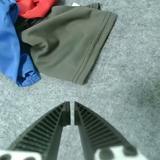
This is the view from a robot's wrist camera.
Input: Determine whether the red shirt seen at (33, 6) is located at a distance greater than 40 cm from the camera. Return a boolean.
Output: False
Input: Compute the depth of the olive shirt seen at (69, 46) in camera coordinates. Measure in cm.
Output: 27.3 cm
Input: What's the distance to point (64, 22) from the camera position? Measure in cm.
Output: 27.1 cm
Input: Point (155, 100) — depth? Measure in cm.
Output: 23.3 cm
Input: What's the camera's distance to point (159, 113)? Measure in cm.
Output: 22.8 cm
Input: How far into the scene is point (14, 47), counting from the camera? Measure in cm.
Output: 26.7 cm
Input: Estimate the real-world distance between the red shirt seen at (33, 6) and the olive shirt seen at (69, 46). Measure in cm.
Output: 10.1 cm
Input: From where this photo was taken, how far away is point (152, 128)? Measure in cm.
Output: 22.6 cm
